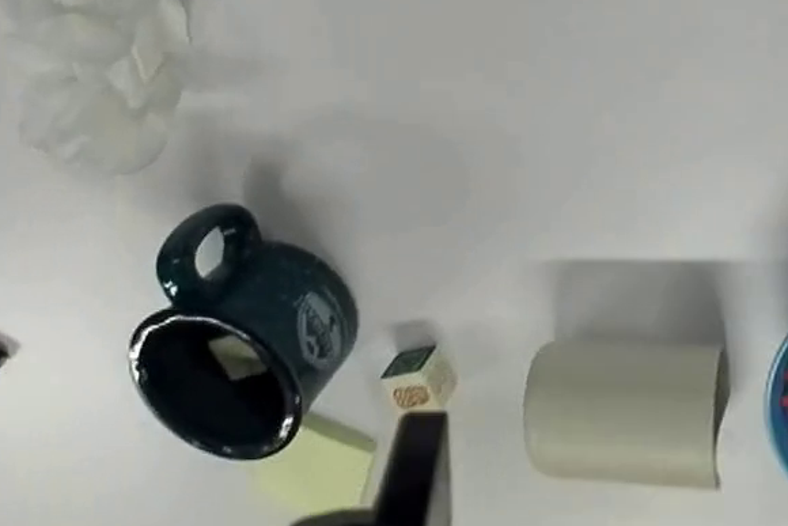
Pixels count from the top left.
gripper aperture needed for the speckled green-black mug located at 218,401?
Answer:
10.1 centimetres
